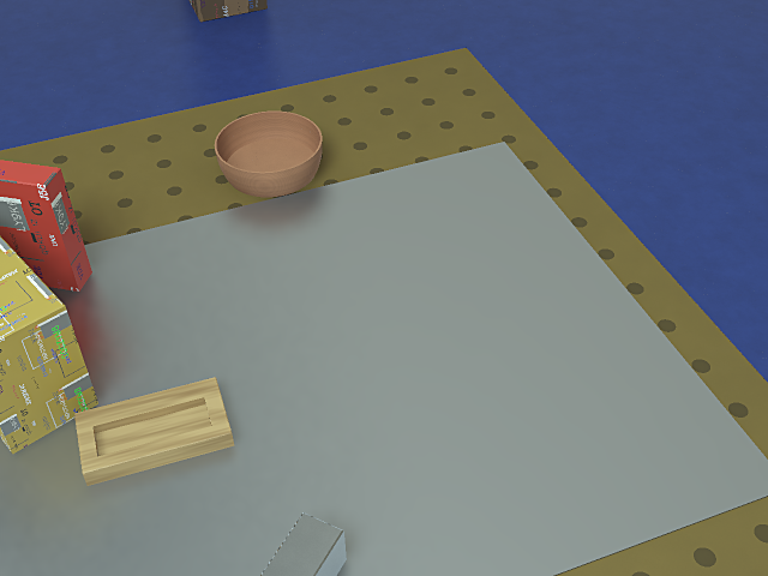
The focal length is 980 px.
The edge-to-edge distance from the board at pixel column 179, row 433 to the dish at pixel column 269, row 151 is 0.192 m.
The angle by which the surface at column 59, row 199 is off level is 90 degrees.
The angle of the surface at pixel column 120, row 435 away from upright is 90 degrees.
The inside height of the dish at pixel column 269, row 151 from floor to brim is 0.024 m.
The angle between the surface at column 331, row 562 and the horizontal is 89 degrees.
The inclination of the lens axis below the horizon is 43 degrees.
